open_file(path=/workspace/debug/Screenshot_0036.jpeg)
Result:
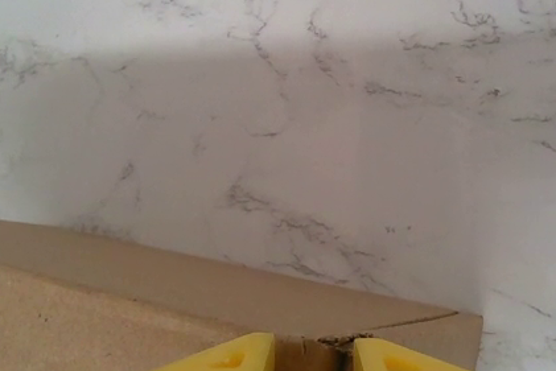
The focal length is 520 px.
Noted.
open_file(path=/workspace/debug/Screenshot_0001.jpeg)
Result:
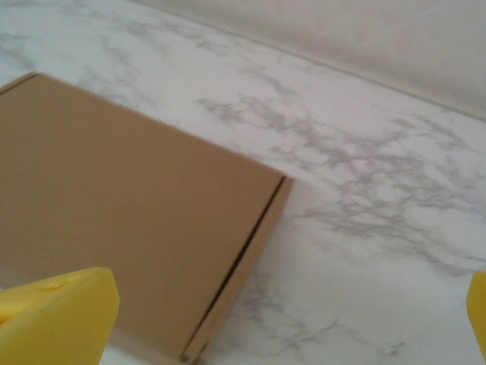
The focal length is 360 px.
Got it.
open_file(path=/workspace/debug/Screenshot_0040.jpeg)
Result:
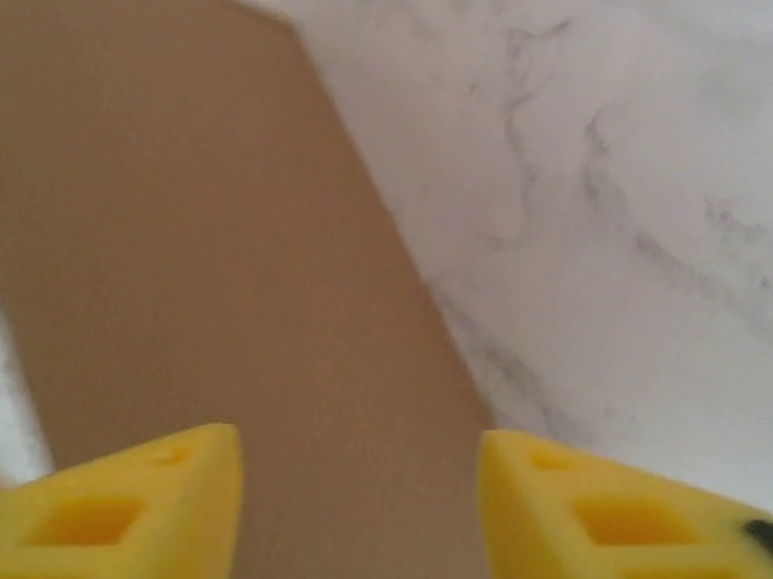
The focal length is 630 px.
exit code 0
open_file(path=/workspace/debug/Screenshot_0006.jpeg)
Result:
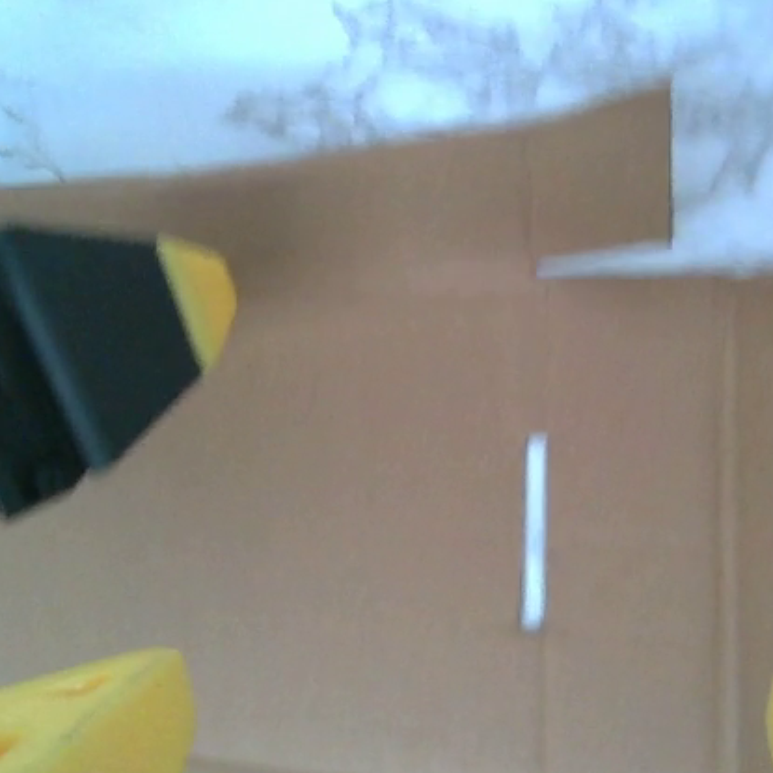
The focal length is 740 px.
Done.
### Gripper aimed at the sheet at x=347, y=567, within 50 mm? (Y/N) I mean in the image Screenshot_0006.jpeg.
N

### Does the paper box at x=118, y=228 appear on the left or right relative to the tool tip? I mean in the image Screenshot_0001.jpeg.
left

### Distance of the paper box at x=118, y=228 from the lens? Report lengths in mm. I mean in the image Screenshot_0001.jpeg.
around 255 mm

